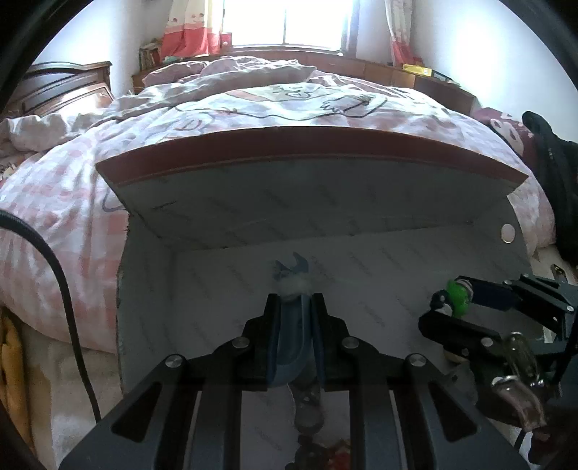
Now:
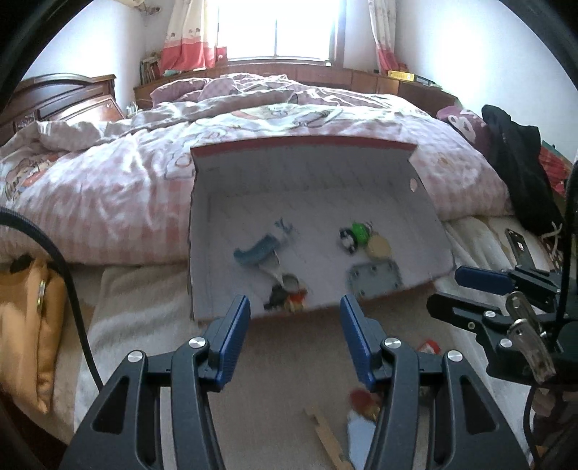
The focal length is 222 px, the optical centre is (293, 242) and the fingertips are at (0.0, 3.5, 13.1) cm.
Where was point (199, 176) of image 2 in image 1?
[136, 221]
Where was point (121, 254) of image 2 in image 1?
[59, 333]
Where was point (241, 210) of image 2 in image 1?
[230, 277]
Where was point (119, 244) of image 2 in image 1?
[52, 320]
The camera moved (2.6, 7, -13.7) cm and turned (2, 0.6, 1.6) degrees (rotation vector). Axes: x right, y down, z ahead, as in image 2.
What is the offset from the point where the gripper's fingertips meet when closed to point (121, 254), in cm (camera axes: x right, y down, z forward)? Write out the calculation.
Match in image 1: (59, 333)
Lens distortion: too large to triangulate
Depth by eye ≈ 22.7 cm
Right of the camera ≈ -22.6 cm
Down from the camera ≈ 1.6 cm
Offset = (right, down, depth) - fingertips = (-22.6, 1.6, 22.7) - (0.0, 3.5, 13.1) = (-22.6, -1.9, 9.6) cm
Between the fingers? no
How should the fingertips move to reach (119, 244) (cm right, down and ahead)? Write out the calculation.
Match in image 1: (52, 320)
Lens distortion: too large to triangulate
Depth by eye ≈ 22.3 cm
Right of the camera ≈ -22.7 cm
Down from the camera ≈ 0.3 cm
Offset = (right, down, depth) - fingertips = (-22.7, 0.3, 22.3) - (0.0, 3.5, 13.1) = (-22.7, -3.2, 9.2) cm
Between the fingers? no
